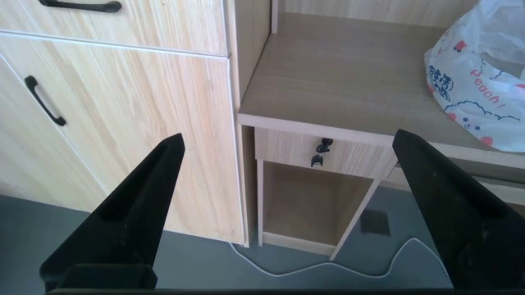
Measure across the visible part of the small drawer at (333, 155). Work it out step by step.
Actual size ≈ 29.2 cm
Edges: (255, 143), (393, 164)
Size in the image = √((393 − 255)² + (164 − 143)²) = 140 px
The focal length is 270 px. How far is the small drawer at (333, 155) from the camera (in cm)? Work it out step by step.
Depth = focal length × actual size ÷ size in the image = 270 × 29.2 ÷ 140 = 56.3 cm
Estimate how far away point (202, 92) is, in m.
0.49
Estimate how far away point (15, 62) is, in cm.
54.1
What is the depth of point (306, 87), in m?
0.57
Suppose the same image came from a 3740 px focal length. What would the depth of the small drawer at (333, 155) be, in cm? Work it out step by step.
Depth = focal length × actual size ÷ size in the image = 3740 × 29.2 ÷ 140 = 780.1 cm
